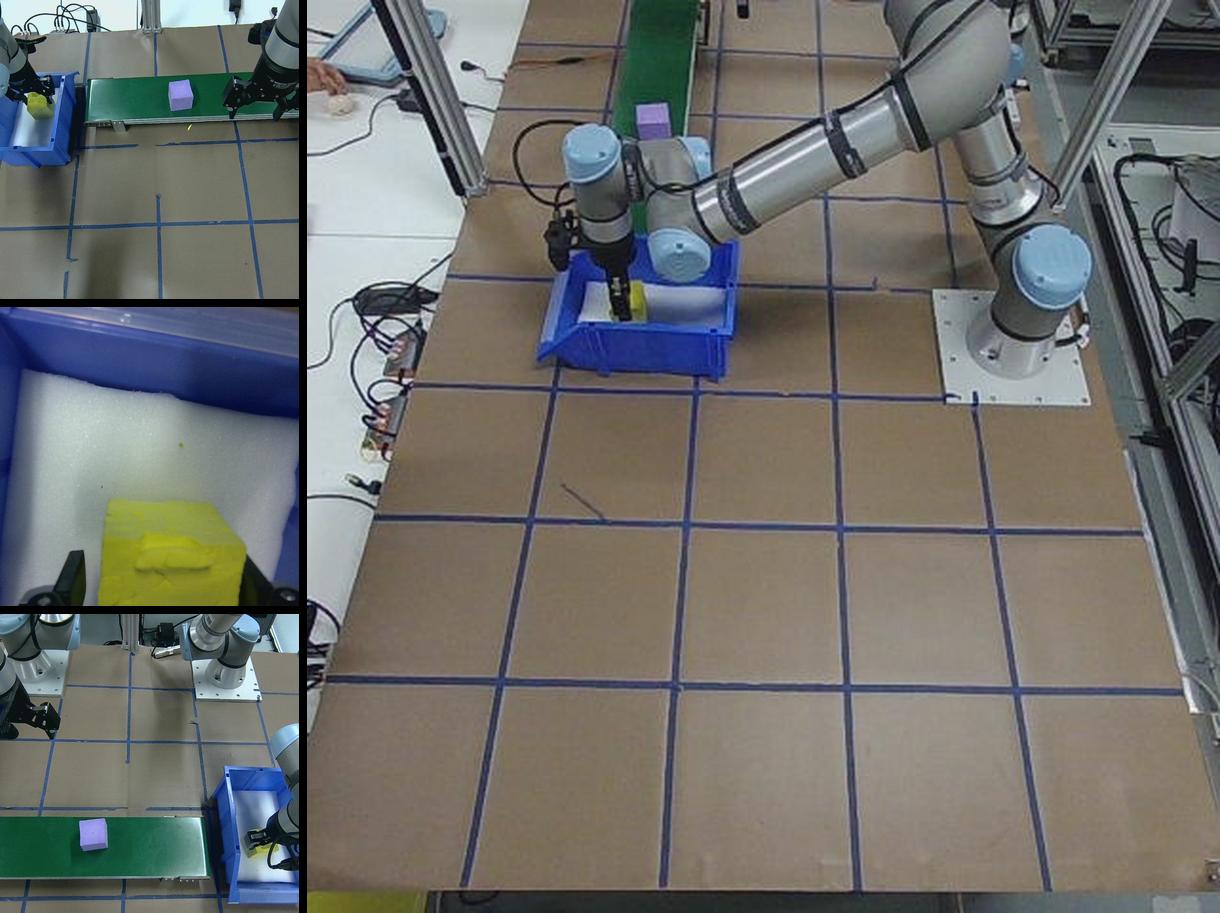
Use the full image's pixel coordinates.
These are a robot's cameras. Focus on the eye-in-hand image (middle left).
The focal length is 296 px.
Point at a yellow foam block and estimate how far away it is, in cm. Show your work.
Location: (172, 557)
Edge pixels: (101, 553), (245, 559)
Apparent span = sqrt((245 - 101)^2 + (559 - 553)^2) = 144 px
Real span ≈ 6.1 cm
Distance from the camera = focal length * real span / apparent span = 296 * 6.1 / 144 = 12.5 cm
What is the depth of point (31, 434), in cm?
17.9
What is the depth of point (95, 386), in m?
0.175
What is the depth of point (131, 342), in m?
0.139
